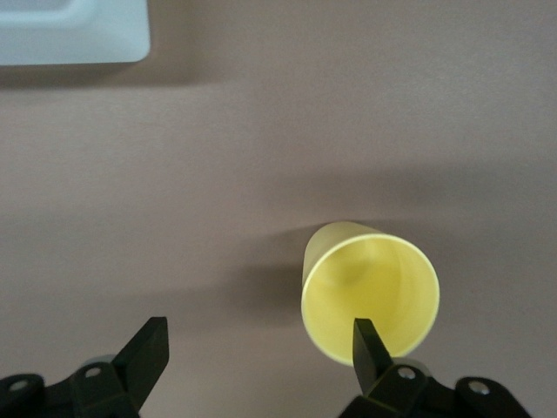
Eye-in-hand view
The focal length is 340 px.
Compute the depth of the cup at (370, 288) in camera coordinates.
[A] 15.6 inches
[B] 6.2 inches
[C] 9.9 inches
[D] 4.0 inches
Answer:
[C] 9.9 inches
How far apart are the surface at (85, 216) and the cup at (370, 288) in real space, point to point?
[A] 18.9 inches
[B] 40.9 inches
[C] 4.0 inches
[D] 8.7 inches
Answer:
[D] 8.7 inches
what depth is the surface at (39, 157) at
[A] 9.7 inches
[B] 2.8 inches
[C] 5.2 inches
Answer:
[A] 9.7 inches
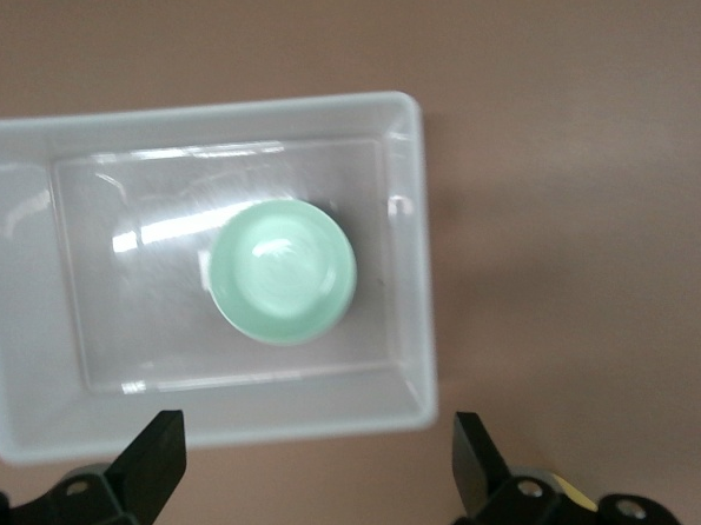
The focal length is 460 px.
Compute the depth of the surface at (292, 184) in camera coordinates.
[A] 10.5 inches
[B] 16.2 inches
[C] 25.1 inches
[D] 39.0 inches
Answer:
[B] 16.2 inches
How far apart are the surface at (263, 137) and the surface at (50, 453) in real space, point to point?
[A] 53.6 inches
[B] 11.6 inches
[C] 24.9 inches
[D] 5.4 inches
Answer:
[B] 11.6 inches
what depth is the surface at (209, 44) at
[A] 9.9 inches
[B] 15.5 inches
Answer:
[B] 15.5 inches
